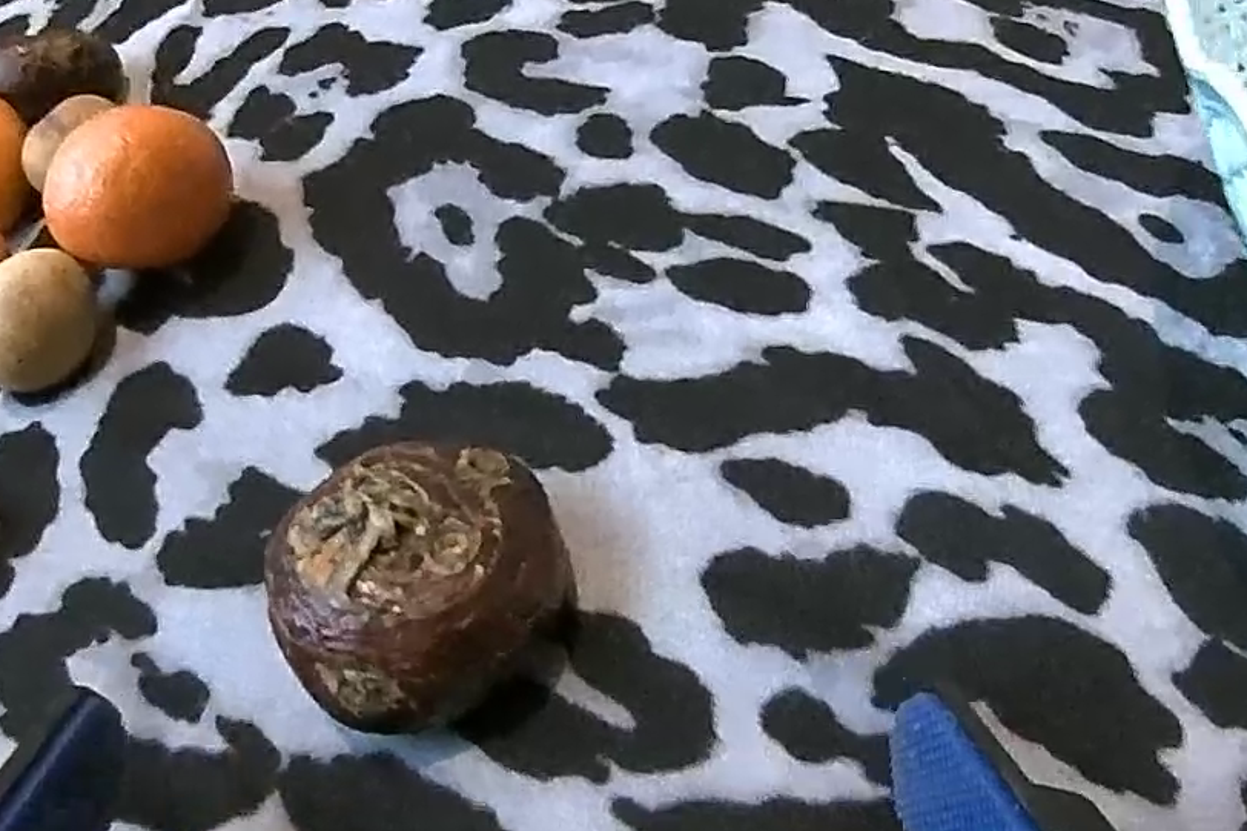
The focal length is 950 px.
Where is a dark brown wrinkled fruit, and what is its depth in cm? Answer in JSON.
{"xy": [420, 586], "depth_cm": 11.5}
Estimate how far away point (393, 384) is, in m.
0.16
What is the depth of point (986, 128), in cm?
16.8
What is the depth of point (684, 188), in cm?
17.1
